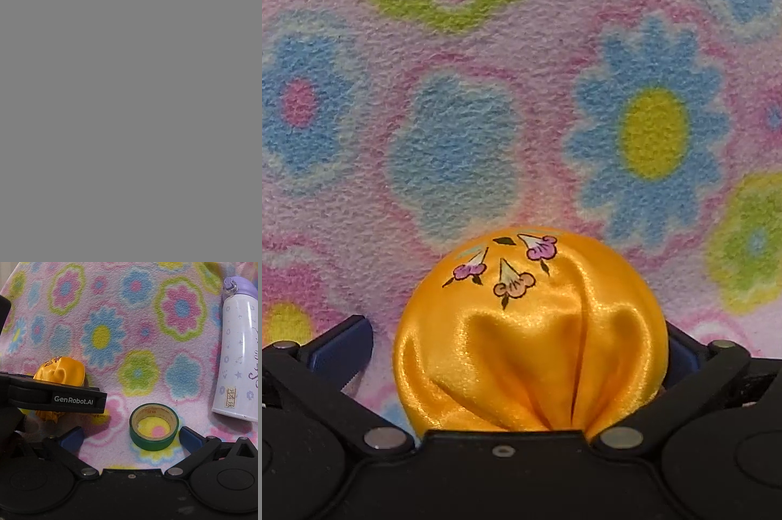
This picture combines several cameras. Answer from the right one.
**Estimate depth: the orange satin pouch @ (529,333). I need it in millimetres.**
94

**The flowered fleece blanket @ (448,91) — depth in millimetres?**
113

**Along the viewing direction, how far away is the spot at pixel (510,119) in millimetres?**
119

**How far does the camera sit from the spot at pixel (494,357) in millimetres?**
95

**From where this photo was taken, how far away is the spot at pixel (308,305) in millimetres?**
130

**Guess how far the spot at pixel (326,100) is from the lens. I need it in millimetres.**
108

